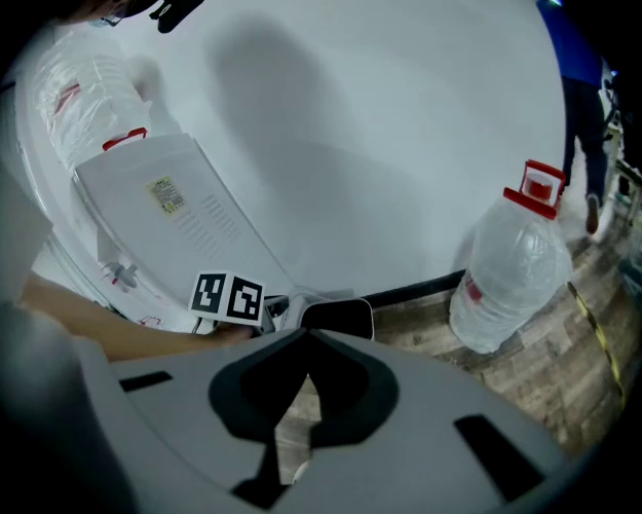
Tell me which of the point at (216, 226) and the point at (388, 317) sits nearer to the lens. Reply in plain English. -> Of the point at (216, 226) and the point at (388, 317), the shallower in depth is the point at (216, 226).
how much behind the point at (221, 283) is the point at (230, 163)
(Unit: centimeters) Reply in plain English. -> Relative to the point at (221, 283), the point at (230, 163) is further back by 12.8 centimetres.
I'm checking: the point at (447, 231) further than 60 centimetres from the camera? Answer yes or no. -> No
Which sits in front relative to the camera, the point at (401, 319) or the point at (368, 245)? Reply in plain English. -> Between the point at (401, 319) and the point at (368, 245), the one closer to the camera is the point at (368, 245).
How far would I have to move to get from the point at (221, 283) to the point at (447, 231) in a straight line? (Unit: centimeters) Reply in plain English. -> distance from the point at (221, 283) to the point at (447, 231) is roughly 53.8 centimetres
